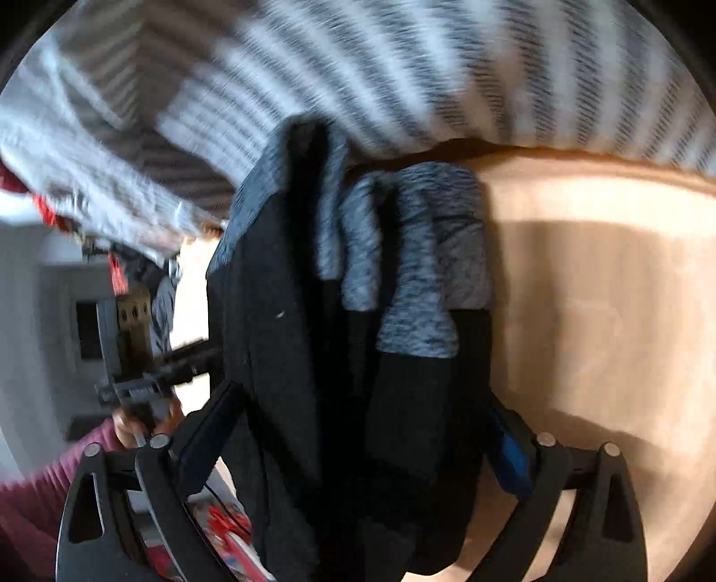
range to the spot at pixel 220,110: 0.092 m
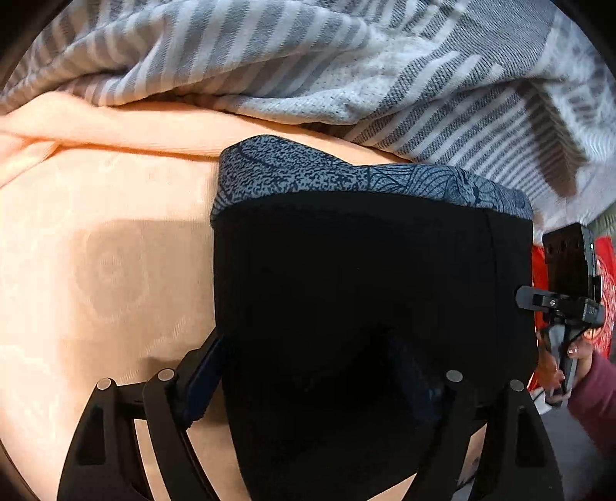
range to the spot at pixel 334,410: 0.089 m
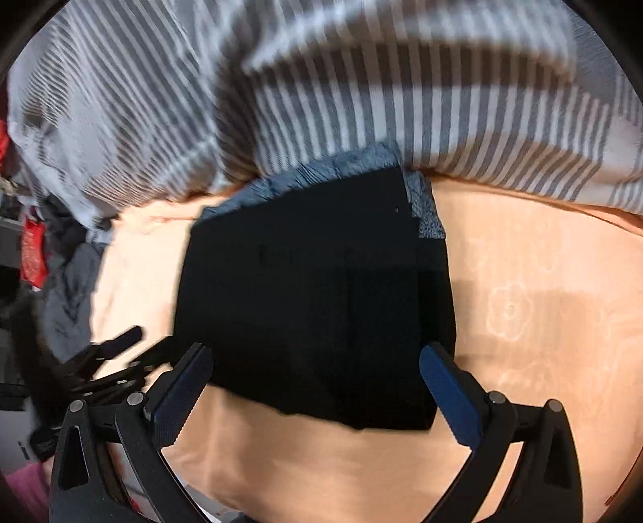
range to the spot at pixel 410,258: 0.154 m
